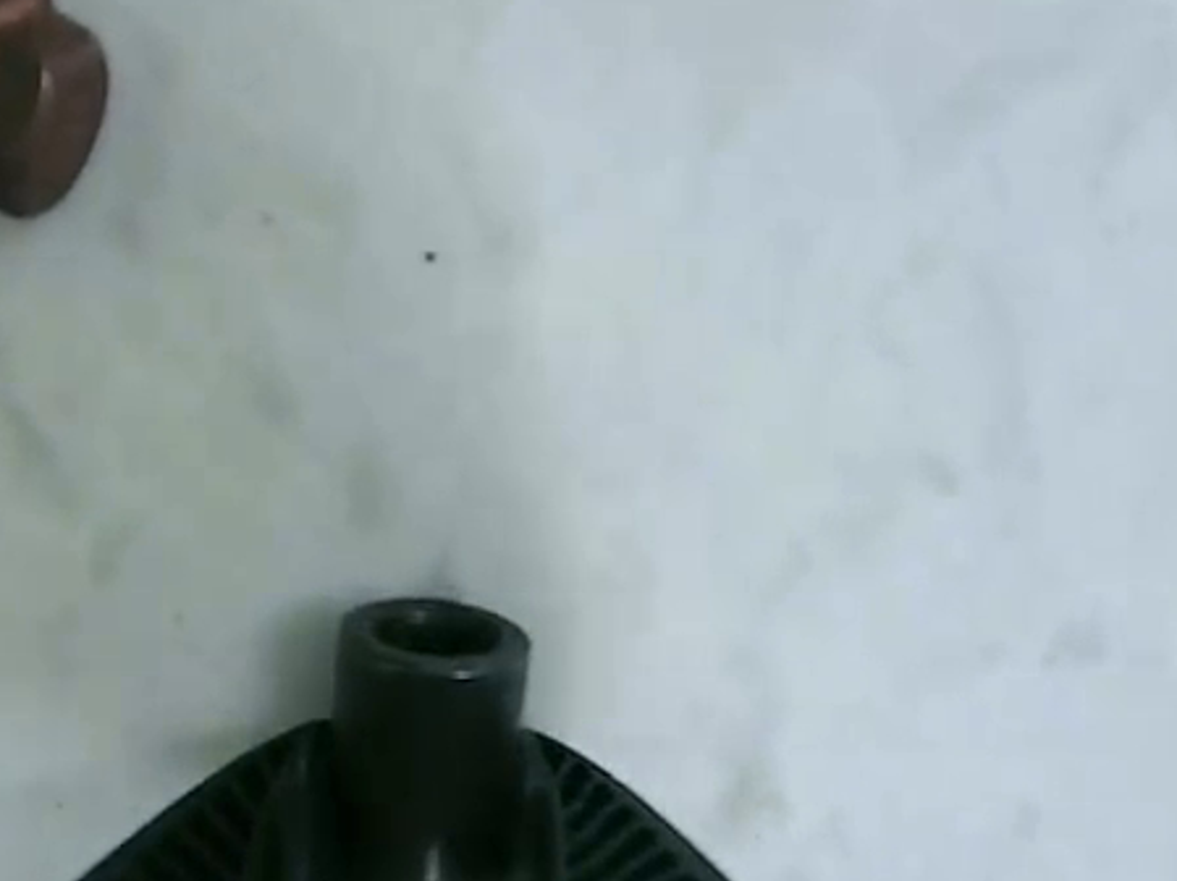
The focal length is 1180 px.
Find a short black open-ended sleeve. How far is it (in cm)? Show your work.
Location: (428, 803)
Endpoints: (341, 790), (529, 799)
Span in pixels = √((529 - 341)² + (799 - 790)²) = 188 px
Real span ≈ 1.8 cm
Distance from the camera = focal length × real span / span in pixels = 1180 × 1.8 / 188 = 11.3 cm
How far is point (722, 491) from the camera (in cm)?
11.6
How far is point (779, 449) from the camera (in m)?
0.115
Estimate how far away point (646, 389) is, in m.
0.112
